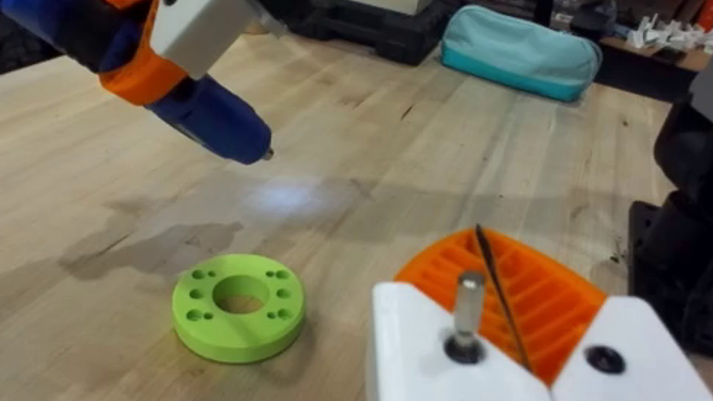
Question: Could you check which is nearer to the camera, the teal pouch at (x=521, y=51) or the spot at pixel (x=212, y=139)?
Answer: the spot at pixel (x=212, y=139)

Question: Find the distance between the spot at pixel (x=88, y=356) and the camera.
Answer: 0.318 m

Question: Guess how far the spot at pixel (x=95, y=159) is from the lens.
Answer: 0.496 m

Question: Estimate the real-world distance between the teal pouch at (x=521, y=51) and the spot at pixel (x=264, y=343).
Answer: 0.654 m

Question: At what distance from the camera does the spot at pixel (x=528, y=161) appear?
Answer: 0.628 m

